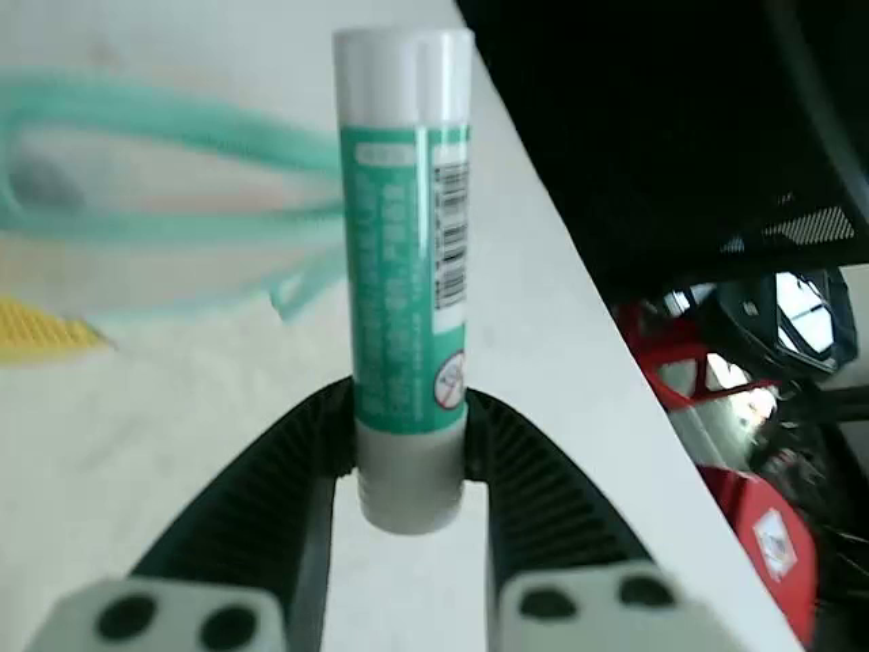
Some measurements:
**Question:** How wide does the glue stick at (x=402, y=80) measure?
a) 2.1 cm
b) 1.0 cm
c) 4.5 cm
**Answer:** a)

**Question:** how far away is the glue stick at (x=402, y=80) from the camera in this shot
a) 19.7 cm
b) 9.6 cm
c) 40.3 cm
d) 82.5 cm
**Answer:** b)

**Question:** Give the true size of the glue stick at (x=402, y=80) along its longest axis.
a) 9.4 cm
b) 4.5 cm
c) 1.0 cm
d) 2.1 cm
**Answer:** a)

